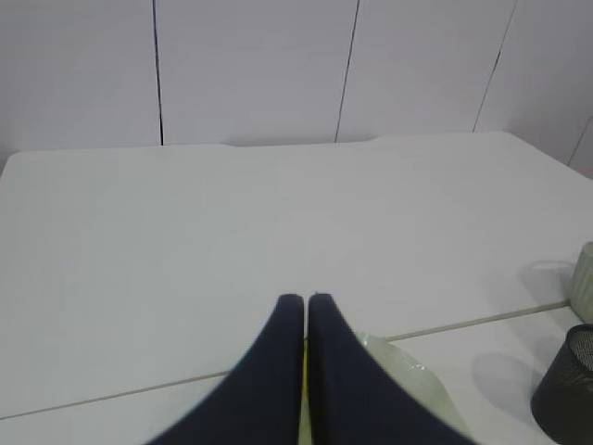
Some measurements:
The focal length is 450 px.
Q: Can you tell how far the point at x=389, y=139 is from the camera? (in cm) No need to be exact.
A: The depth is 115 cm.
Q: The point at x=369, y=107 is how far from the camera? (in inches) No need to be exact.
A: Around 43 in.
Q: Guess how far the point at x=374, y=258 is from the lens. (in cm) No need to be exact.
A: Close to 72 cm.
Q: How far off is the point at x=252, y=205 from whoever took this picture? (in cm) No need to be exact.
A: Its depth is about 82 cm.
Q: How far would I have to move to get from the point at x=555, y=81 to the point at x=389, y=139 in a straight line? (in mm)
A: Just about 490 mm.
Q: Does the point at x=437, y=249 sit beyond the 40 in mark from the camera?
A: no
